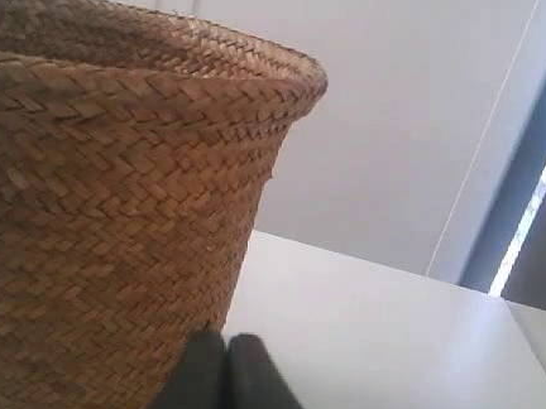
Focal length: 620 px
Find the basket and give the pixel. (x=38, y=230)
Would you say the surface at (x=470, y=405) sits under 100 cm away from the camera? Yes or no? yes
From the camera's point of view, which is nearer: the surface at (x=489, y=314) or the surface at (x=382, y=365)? the surface at (x=382, y=365)
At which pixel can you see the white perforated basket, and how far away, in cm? No white perforated basket in view, so I can't say.
